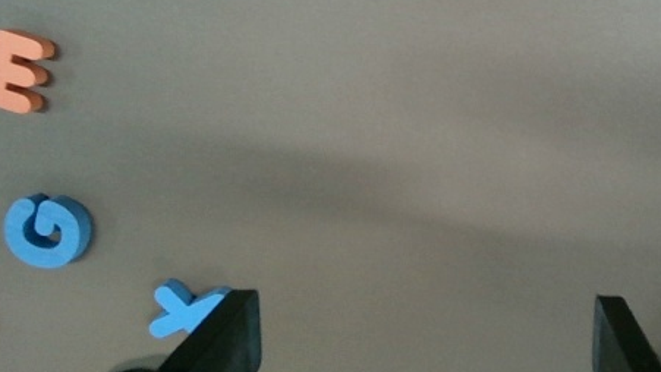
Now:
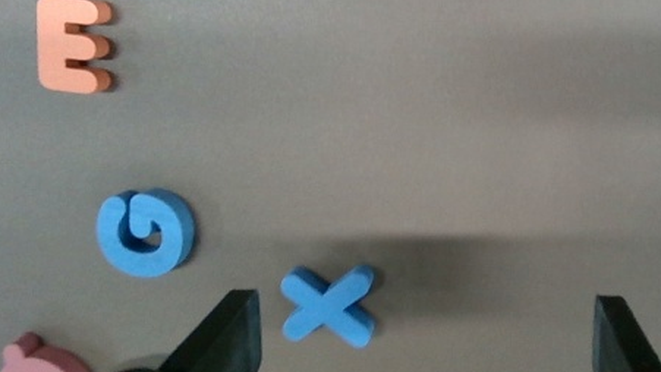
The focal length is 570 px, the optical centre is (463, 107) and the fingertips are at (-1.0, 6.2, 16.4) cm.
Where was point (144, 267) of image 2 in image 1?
[41, 259]
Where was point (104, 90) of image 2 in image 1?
[36, 110]
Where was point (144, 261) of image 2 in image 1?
[42, 254]
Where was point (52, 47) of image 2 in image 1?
out of view
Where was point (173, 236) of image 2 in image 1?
[71, 237]
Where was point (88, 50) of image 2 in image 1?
[28, 79]
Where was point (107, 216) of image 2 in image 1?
[16, 213]
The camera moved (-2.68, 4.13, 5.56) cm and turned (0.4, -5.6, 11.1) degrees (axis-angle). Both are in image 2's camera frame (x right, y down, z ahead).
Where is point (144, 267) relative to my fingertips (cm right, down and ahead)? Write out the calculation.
In image 1: (41, 259)
Lens distortion: small
Corrected for the turn = (41, 259) rotated by (-0.4, 5.6, -11.1) degrees = (155, 323)
Parallax in y = 323 - 267 = 56 px
Pixels from centre = 323 - 107 = 216 px
Depth = (focal length × move down - pixels from centre × move ahead) / parallax = (570 × 4.13 - 216 × 5.56) / 56 = (2354.1 - 1200.96) / 56 = 1153.14 / 56 = 20.6 cm
Right of the camera = (x - centre x) × depth / focal length = (144 - 463) × 20.6 / 570 = -11.5 cm
Down from the camera = (y - centre y) × depth / focal length = (267 - 107) × 20.6 / 570 = 5.8 cm
From the fingertips = (right, down, depth) - fingertips = (-11.5, 5.8, 20.6) - (-1.0, 6.2, 16.4) = (-10.5, -0.4, 4.2) cm
Would the fingertips close on that exact spot? no
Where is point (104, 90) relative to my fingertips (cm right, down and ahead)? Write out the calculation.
In image 1: (36, 110)
Lens distortion: small
Corrected for the turn = (36, 110) rotated by (-0.4, 5.6, -11.1) degrees = (125, 185)
Parallax in y = 185 - 90 = 95 px
Pixels from centre = 185 - 107 = 78 px
Depth = (focal length × move down - pixels from centre × move ahead) / parallax = (570 × 4.13 - 78 × 5.56) / 95 = (2354.1 - 433.68) / 95 = 1920.42 / 95 = 20.2 cm
Right of the camera = (x - centre x) × depth / focal length = (104 - 463) × 20.2 / 570 = -12.7 cm
Down from the camera = (y - centre y) × depth / focal length = (90 - 107) × 20.2 / 570 = -0.6 cm
From the fingertips = (right, down, depth) - fingertips = (-12.7, -0.6, 20.2) - (-1.0, 6.2, 16.4) = (-11.7, -6.8, 3.8) cm
Would the fingertips close on that exact spot? no
